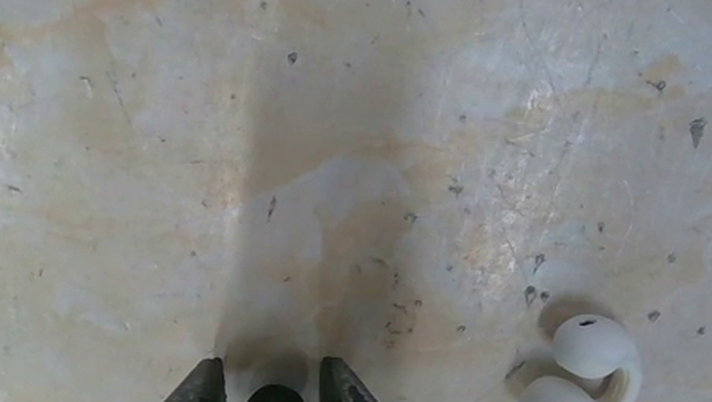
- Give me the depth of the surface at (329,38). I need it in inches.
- Roughly 5.0 inches from the viewpoint.
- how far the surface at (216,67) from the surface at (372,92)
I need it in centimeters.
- It comes to 2.9 centimeters.
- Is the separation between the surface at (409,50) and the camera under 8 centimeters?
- nope
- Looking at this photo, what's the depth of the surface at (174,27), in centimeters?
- I'd estimate 12.7 centimeters.
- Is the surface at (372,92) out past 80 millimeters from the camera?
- yep
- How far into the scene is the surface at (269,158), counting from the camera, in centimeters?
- Approximately 13.4 centimeters.
